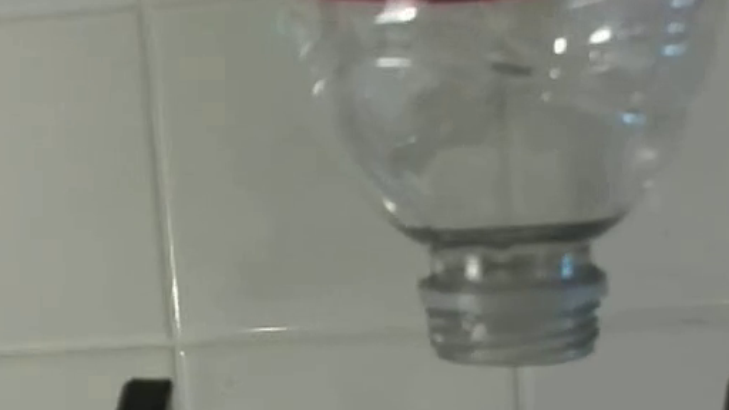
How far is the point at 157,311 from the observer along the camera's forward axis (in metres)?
0.329

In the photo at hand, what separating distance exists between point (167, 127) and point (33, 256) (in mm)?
61

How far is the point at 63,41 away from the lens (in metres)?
0.323

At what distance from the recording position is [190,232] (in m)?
0.326

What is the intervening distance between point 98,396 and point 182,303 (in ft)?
0.139

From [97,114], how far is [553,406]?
0.169 m

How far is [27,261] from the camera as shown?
329 mm

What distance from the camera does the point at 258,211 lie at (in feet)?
1.067

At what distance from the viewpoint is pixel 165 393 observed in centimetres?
14.6

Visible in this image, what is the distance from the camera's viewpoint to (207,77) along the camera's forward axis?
322mm

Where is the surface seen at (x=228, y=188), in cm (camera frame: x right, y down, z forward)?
(-4.3, -0.5, 32.5)

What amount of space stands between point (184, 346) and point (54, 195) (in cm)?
6.4

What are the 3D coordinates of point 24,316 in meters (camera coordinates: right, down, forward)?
(-0.111, 0.036, 0.330)

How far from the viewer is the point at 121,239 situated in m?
0.327

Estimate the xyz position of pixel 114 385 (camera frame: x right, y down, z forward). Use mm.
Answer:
(-82, 59, 331)

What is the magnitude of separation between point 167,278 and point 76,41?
7.9 cm

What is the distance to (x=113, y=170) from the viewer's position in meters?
0.326

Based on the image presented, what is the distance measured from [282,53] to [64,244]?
92mm
